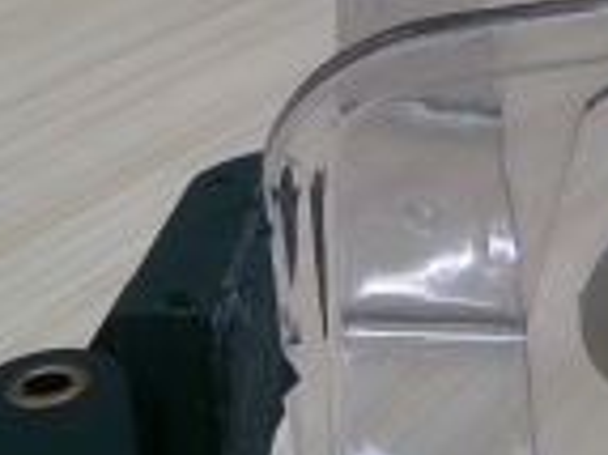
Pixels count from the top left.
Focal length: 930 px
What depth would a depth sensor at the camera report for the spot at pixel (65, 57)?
31.4 cm
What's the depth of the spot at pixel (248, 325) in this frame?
8.1 cm
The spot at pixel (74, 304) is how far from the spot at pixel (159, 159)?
5.5 cm
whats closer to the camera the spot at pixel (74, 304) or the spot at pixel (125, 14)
the spot at pixel (74, 304)
